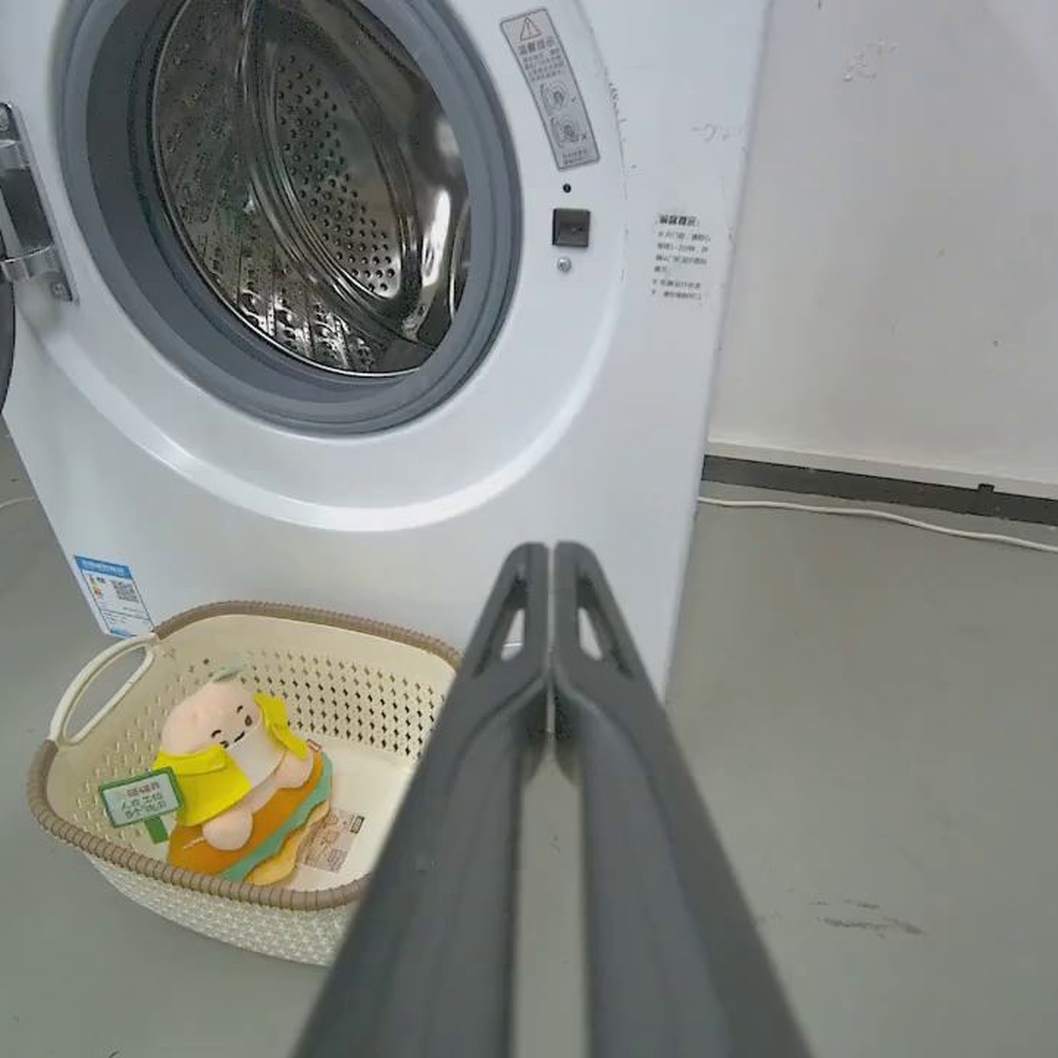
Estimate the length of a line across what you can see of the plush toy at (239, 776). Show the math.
Physical size ≈ 14.0 cm
Edge pixels: (159, 755), (327, 799)
Size in pixels = sqrt((327 - 159)^2 + (799 - 755)^2) = 174 px
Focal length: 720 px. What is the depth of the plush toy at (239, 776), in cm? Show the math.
Distance from the camera = focal length * physical size / size in pixels = 720 * 14.0 / 174 = 57.9 cm
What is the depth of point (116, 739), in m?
0.57
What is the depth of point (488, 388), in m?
0.51
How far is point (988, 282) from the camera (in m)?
0.84
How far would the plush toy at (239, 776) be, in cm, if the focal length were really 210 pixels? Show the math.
Distance from the camera = focal length * physical size / size in pixels = 210 * 14.0 / 174 = 16.9 cm
